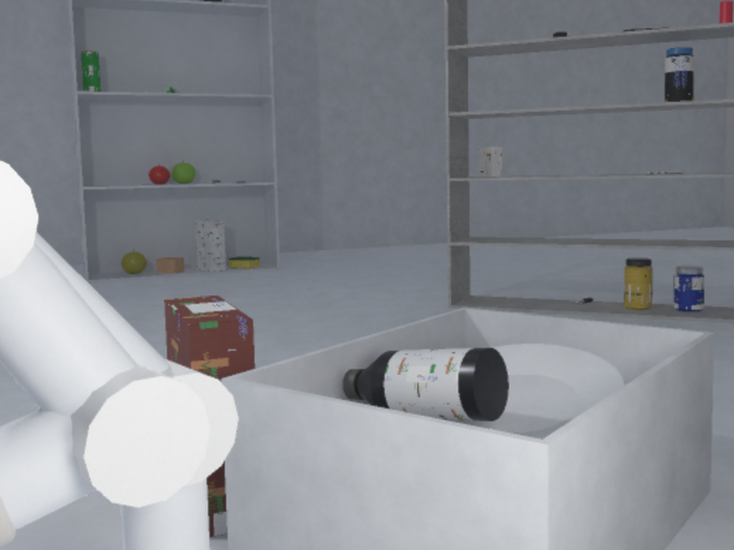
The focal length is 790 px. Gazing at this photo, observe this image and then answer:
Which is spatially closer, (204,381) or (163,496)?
(163,496)

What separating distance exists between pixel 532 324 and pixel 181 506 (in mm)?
531

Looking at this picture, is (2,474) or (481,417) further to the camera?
(481,417)

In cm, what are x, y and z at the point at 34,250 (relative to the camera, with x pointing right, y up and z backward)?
(-18.0, 1.3, -43.7)

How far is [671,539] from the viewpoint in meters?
0.726

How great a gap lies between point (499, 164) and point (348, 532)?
142.4 cm

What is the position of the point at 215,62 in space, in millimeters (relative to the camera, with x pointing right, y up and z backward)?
(-535, 752, -2811)

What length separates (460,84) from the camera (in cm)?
197.2

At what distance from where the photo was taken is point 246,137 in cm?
288.0

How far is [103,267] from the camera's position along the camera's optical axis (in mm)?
2762

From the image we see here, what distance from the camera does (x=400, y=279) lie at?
2.501 metres

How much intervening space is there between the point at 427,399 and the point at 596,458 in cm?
17.4

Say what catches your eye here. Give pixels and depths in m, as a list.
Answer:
- bottle [434, 383]: 0.692 m

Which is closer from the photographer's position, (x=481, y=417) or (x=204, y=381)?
(x=204, y=381)

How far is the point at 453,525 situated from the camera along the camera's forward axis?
0.550m

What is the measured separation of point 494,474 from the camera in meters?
0.525

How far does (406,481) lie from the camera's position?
22.48 inches

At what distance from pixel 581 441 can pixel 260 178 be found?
97.53 inches
